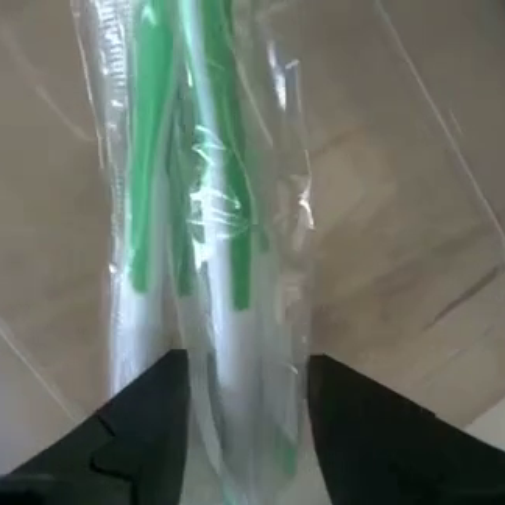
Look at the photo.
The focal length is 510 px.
1. the move, not forward, that aims the claw at the wrapped green toothbrush at [198, 233]? Report lengths in centimeters. Digits only. Count right and up as positive.
(-1.1, +2.8)
2. What depth would a depth sensor at the camera report for the wrapped green toothbrush at [198, 233]? Report lengths in centimeters. Digits only.
11.2
